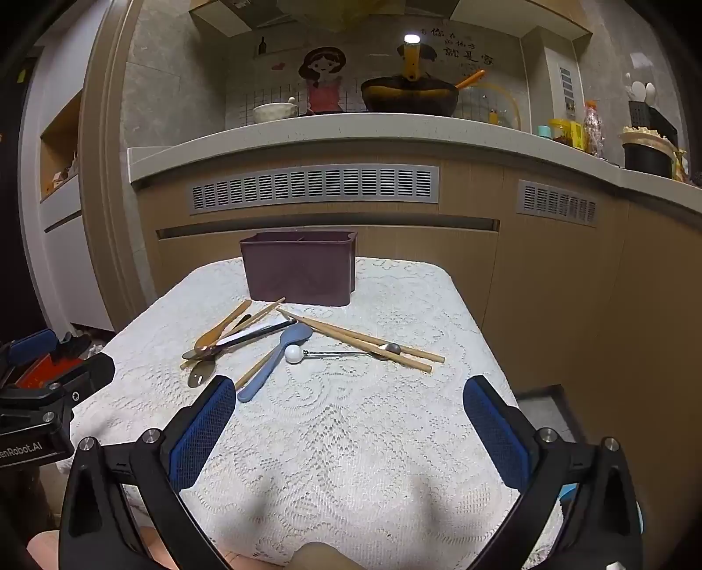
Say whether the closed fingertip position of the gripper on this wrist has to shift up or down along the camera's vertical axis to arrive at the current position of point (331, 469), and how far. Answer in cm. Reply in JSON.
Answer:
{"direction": "down", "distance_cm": 10.2}

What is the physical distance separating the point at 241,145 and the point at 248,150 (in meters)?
0.026

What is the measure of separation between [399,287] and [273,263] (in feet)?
0.734

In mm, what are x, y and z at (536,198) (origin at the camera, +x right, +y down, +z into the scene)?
(432, -230, 487)

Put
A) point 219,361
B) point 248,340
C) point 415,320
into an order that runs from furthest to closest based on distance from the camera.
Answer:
1. point 415,320
2. point 248,340
3. point 219,361

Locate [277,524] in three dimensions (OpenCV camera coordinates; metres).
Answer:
(-0.052, 0.163, 0.138)

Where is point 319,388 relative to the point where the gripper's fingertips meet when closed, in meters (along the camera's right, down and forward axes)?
(-0.033, 0.058, 0.140)

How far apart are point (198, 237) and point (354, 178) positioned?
0.415 meters

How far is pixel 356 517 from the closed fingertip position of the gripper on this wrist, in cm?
12.2

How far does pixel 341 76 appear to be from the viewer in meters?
0.837

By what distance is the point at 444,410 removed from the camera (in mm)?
233

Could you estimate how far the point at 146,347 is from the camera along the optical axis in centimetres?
32.1

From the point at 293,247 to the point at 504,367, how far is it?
68.7 cm

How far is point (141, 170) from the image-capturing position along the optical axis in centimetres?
50.0

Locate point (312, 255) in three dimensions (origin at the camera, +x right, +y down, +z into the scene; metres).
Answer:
(-0.055, -0.062, 0.395)

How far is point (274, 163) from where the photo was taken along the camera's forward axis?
1.692 feet

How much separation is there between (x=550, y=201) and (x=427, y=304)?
1.413 ft

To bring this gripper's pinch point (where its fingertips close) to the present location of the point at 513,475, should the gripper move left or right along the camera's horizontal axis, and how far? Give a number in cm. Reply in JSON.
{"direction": "right", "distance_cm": 5.0}

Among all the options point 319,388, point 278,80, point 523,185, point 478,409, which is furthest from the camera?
point 278,80

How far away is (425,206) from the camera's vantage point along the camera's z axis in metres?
0.534

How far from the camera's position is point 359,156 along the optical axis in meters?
0.500

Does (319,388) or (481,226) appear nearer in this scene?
(319,388)

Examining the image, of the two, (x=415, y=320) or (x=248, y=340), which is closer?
(x=248, y=340)

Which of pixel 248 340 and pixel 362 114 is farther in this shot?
pixel 362 114

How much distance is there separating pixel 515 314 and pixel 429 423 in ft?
1.774

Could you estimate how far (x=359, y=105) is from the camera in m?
0.896

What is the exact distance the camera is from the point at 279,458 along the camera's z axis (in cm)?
19.2
